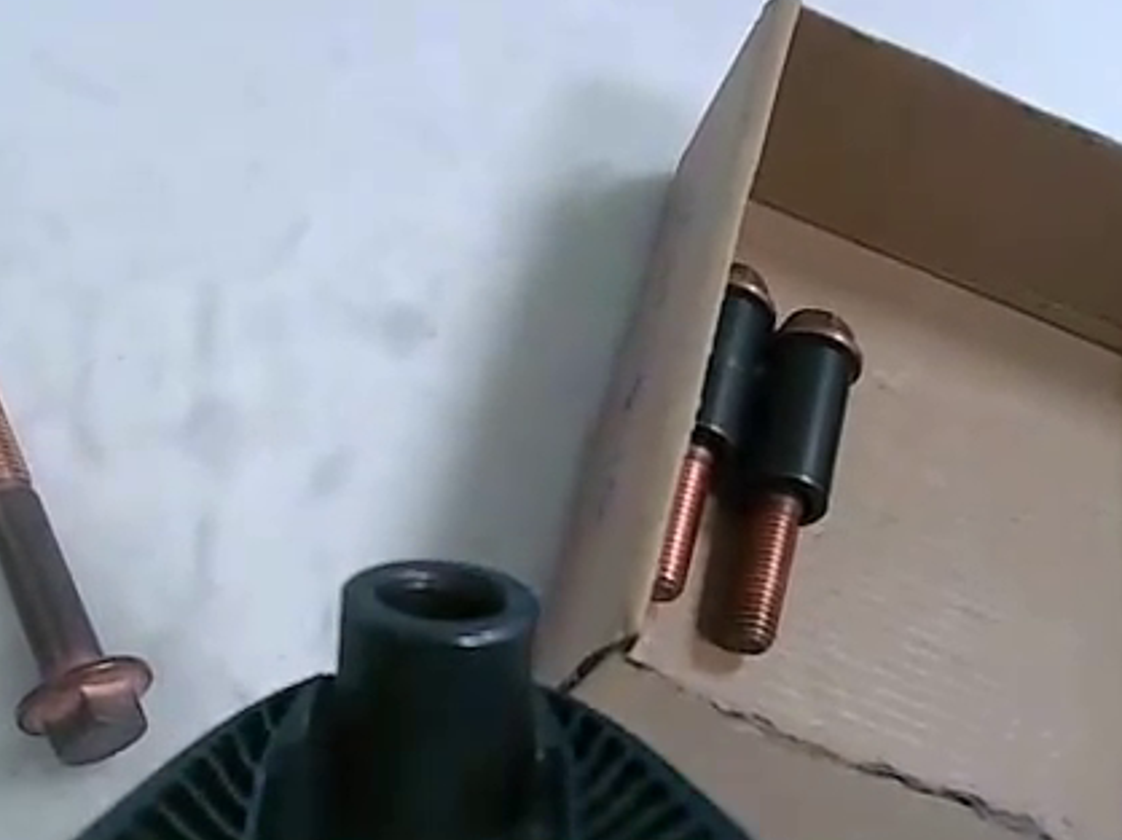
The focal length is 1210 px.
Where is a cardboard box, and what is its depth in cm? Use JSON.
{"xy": [943, 148], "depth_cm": 25.8}
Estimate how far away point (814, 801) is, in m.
0.188
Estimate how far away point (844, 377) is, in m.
0.244
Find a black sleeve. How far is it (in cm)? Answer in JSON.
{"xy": [436, 793], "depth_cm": 11.7}
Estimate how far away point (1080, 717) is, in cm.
24.7
